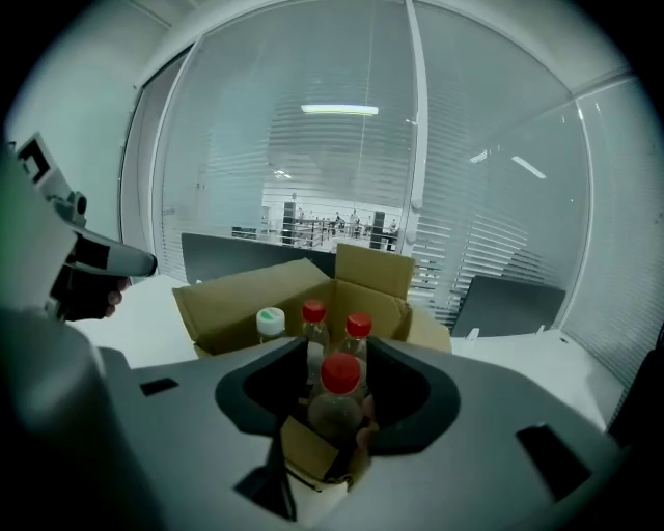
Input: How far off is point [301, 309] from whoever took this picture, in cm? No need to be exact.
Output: 29
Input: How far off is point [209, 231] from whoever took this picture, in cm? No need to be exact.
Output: 57
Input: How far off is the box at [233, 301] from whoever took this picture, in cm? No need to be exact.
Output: 20
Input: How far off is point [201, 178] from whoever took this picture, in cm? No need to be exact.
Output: 51
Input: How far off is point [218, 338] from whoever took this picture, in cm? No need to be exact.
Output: 15
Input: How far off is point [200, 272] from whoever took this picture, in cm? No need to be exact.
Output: 54
